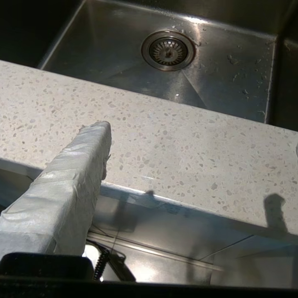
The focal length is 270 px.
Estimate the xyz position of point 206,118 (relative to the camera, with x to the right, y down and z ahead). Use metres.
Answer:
(0.055, -0.029, 0.249)

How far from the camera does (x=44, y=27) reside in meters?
0.565

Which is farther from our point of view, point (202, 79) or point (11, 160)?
point (202, 79)

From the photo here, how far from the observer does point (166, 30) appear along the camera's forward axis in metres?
0.613

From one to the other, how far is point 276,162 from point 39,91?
0.770ft

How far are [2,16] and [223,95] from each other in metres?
0.406

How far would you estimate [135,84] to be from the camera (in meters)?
0.545

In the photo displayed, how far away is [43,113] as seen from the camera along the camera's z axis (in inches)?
10.27

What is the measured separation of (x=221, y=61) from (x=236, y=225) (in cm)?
43.8

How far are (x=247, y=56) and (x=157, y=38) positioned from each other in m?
0.204

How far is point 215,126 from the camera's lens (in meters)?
0.245

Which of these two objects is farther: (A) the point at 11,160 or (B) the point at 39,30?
(B) the point at 39,30

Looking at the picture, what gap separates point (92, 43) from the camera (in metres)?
0.604

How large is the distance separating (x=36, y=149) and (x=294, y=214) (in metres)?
0.225

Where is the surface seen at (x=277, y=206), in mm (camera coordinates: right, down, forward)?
(106, 48, 207)

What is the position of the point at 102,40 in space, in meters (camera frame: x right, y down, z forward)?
(-0.100, -0.240, 0.607)

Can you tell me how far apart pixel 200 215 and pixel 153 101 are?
4.55 inches

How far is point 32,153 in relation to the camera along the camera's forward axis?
24.2 centimetres

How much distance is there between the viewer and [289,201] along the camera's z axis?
20.9 cm

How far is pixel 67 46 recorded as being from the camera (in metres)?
0.603

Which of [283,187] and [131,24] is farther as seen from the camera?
[131,24]
